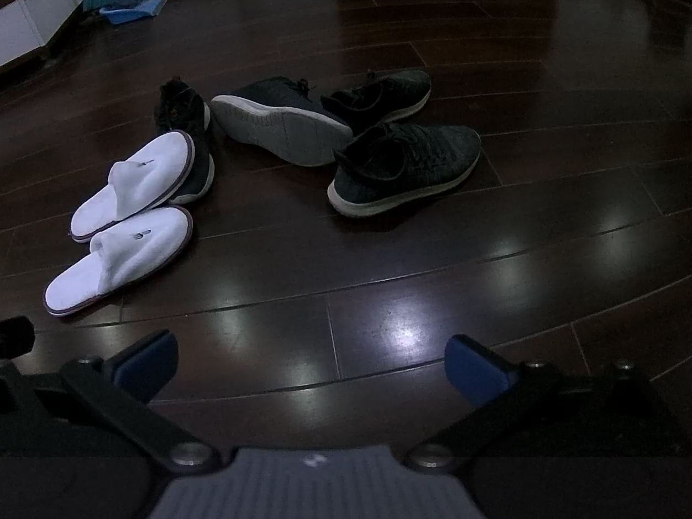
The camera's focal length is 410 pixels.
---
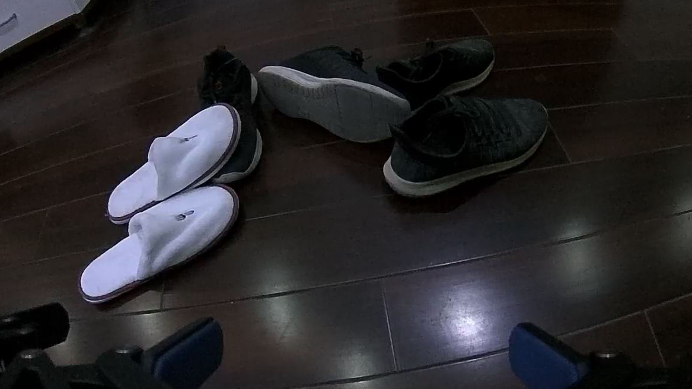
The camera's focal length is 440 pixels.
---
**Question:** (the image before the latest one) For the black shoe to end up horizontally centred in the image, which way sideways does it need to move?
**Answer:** right

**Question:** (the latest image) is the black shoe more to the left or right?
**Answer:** left

